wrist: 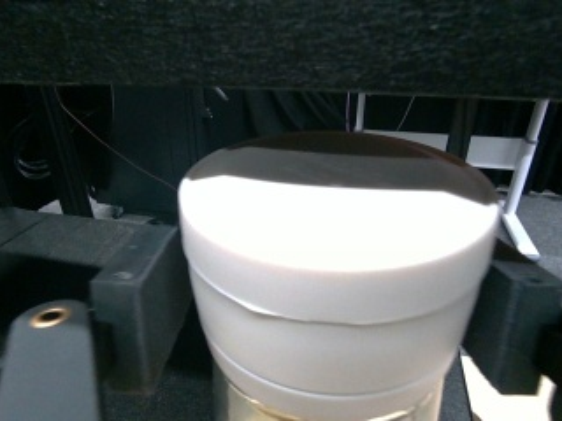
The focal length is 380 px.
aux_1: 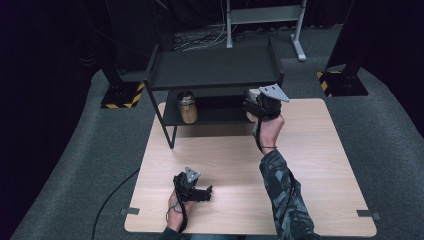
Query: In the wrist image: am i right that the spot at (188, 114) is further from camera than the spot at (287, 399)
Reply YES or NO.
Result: YES
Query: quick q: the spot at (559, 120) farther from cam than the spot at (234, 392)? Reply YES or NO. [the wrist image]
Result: YES
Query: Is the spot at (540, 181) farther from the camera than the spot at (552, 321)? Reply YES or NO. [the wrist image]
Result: YES
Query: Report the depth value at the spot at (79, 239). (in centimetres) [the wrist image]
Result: 30.4 centimetres
